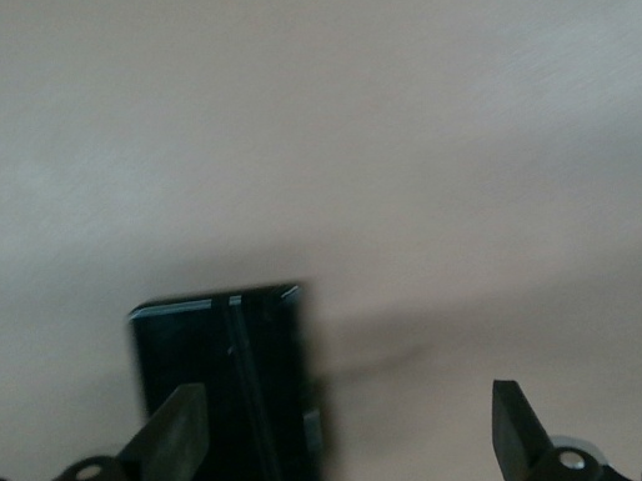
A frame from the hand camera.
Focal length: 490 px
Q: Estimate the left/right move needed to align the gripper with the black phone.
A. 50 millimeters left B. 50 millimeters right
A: A
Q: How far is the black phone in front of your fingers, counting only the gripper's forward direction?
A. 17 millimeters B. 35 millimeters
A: B
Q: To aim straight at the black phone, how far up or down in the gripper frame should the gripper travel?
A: 5 millimeters up
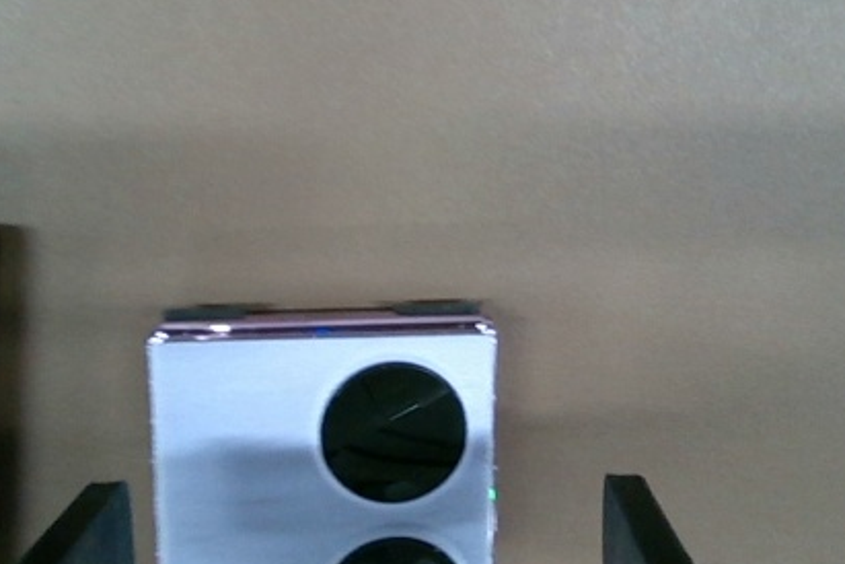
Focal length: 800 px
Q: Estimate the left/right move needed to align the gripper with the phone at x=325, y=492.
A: 10 millimeters left
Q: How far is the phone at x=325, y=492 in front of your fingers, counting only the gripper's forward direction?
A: 8 millimeters
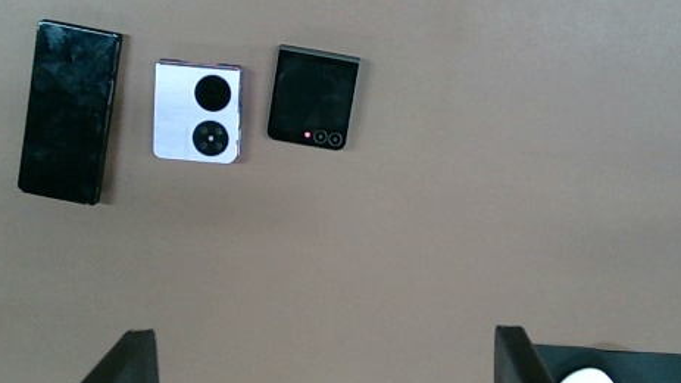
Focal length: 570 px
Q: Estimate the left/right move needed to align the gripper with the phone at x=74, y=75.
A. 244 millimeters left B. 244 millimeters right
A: A
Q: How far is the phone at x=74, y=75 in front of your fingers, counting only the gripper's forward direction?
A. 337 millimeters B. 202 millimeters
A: A
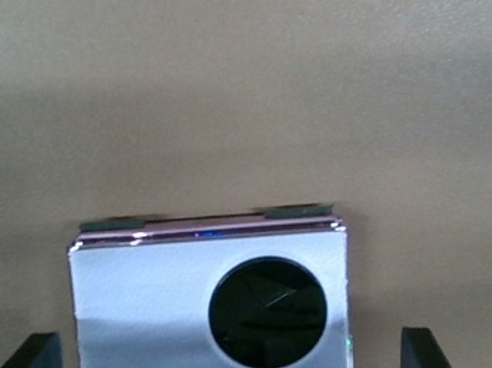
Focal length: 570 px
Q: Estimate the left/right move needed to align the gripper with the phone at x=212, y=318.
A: 5 millimeters left
